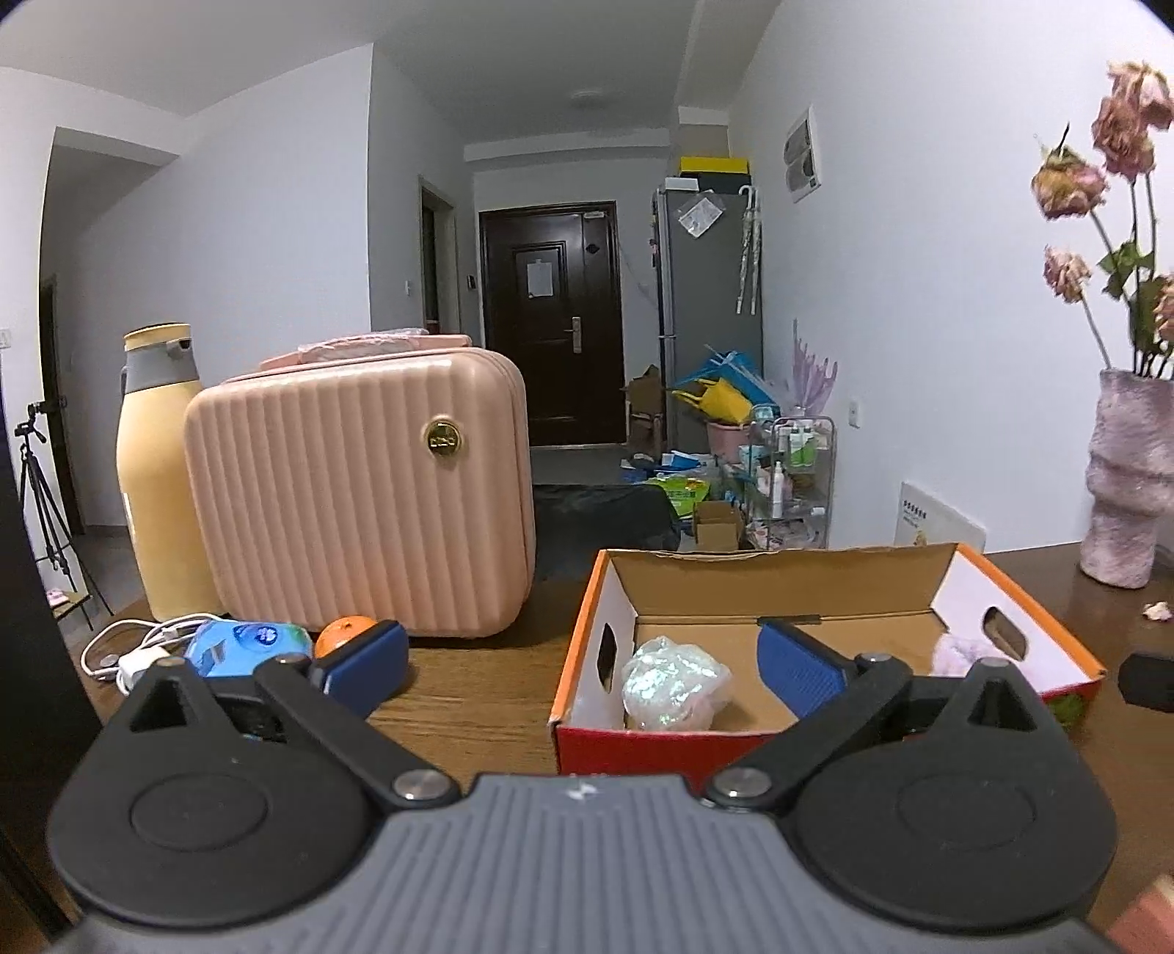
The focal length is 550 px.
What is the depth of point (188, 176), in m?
2.18
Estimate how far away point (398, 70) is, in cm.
236.2
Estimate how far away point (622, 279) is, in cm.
443.1
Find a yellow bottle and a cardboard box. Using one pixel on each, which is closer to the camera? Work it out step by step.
Yellow bottle: at (161, 379), depth ≈ 42.1 cm
Cardboard box: at (715, 518), depth ≈ 225.5 cm
Compare the depths: 42.1 < 225.5
Answer: yellow bottle
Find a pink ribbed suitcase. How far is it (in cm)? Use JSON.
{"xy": [360, 485], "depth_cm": 39.7}
